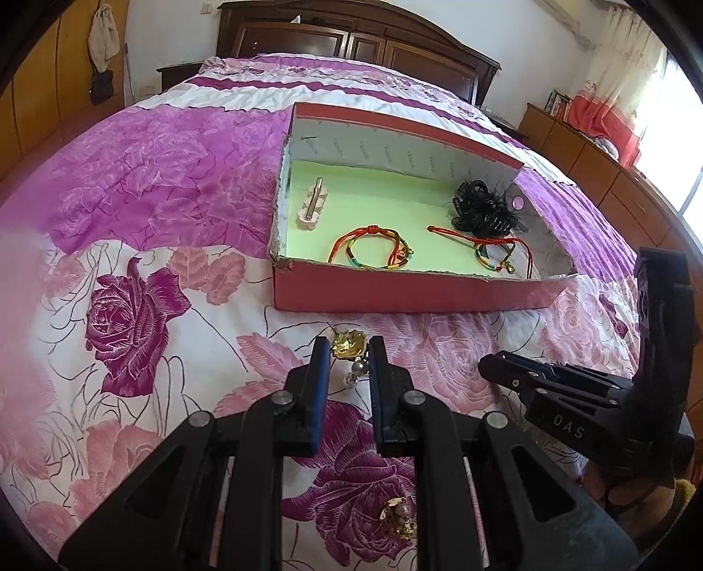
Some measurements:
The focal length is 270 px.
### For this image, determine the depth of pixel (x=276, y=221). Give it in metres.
It's roughly 0.15 metres from the lens.

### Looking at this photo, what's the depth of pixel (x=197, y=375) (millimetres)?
Somewhere near 113 millimetres.

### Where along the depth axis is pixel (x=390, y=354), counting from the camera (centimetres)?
Around 16 centimetres.

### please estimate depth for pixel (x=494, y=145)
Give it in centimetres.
Approximately 69 centimetres.

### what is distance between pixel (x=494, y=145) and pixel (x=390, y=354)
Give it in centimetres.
Roughly 85 centimetres in a straight line.

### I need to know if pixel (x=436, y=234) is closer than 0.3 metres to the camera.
yes

